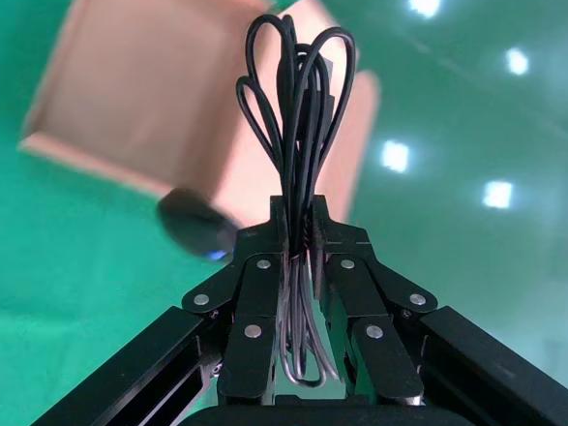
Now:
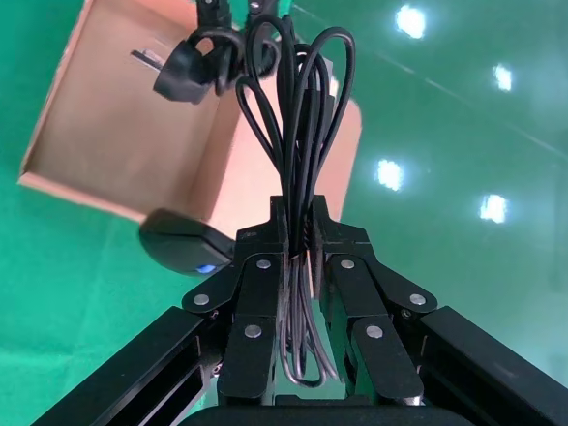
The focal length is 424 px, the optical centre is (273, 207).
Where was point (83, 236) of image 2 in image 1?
[89, 203]
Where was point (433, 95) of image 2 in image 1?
[446, 74]
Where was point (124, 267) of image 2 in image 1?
[129, 237]
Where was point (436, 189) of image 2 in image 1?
[445, 171]
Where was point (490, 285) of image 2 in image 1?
[493, 270]
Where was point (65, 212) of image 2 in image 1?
[70, 178]
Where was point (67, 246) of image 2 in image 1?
[72, 212]
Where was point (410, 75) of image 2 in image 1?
[424, 52]
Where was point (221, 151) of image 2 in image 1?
[231, 121]
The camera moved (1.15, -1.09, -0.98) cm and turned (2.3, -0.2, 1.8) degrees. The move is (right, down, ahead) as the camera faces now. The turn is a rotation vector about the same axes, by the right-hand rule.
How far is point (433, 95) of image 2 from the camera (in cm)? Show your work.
Same point in image 1: (446, 74)
Lens distortion: small
With the camera's turn undone = (446, 74) rotated by (-2.3, 0.2, -1.8) degrees = (442, 87)
Shift in x = 442 − 433 = 9 px, too small to triangulate
Depth by eye ≈ 74.3 cm
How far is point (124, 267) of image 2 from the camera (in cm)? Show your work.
Same point in image 1: (129, 237)
Lens distortion: small
With the camera's turn undone = (129, 237) rotated by (-2.3, 0.2, -1.8) degrees = (131, 259)
Shift in y = 259 − 267 = -8 px, too small to triangulate
Depth by eye ≈ 45.0 cm
